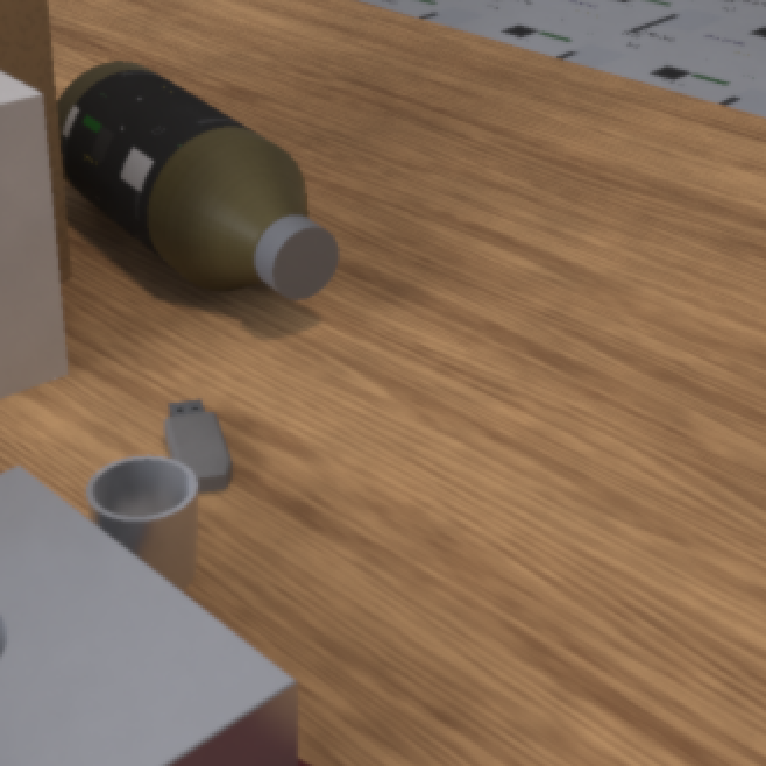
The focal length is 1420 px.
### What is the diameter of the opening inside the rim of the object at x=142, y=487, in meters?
0.029

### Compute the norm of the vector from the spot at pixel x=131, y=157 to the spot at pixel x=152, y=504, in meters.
0.194

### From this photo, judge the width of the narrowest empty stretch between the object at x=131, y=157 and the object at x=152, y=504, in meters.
0.122

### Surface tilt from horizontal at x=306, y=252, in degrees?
90

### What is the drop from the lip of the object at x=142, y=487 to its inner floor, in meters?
0.026

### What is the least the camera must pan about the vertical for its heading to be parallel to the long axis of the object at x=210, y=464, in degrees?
17

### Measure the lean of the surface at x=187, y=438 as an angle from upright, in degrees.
89

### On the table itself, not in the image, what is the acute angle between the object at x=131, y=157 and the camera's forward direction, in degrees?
36

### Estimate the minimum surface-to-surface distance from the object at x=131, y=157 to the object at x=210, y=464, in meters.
0.057

